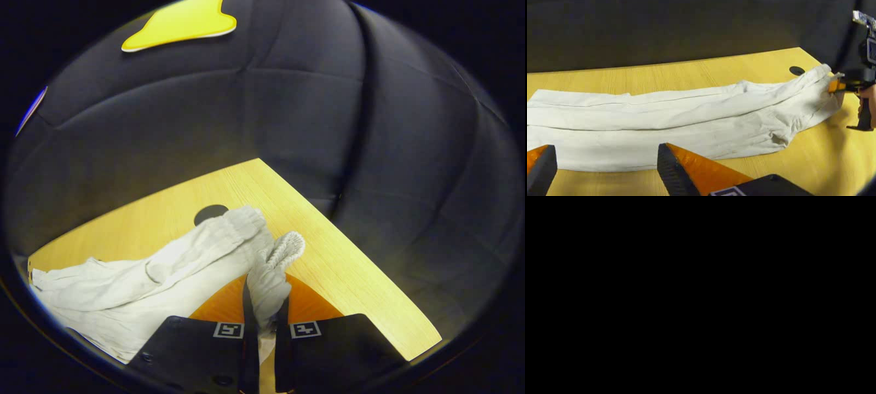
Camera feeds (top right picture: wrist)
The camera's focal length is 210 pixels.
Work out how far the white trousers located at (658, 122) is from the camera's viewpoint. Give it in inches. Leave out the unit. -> 16.4
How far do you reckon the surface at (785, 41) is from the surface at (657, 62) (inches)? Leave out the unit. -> 18.5
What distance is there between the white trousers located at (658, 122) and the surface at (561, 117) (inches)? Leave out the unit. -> 8.2
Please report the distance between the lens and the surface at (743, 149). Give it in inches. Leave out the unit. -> 15.5
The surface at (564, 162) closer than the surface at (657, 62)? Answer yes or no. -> yes
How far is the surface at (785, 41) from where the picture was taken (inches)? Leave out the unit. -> 27.6
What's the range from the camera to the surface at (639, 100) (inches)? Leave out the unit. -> 18.3
